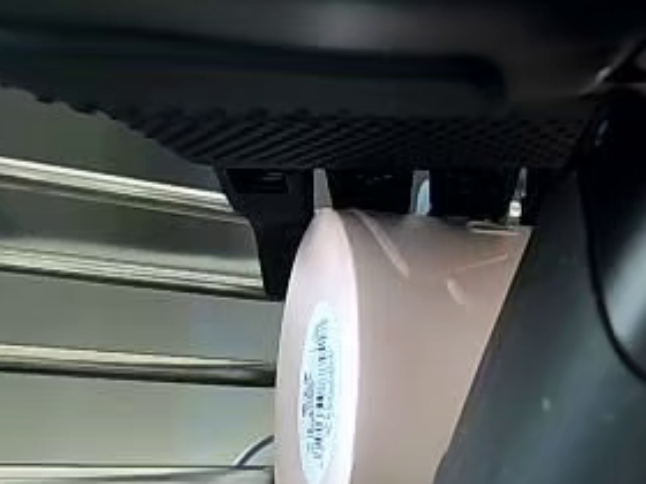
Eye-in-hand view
Input: How much distance separates the camera from pixel (397, 392)? Reply in plain English.
Output: 97 millimeters.
Input: If you measured from the camera, would pixel (363, 351) or pixel (642, 399) be closer? Reply in plain English.
Output: The nearer one is pixel (642, 399).
Input: How far from the camera would you say pixel (550, 365) is? Reply in plain English.
Output: Its depth is about 67 millimeters.
Input: If you stretched a string from pixel (363, 351) straight to pixel (397, 392), how long would it be? Reply in plain English.
Output: My estimate is 8 millimeters.
Input: distance camera pixel (388, 104)
Reply in plain English.
Output: Approximately 71 millimeters.
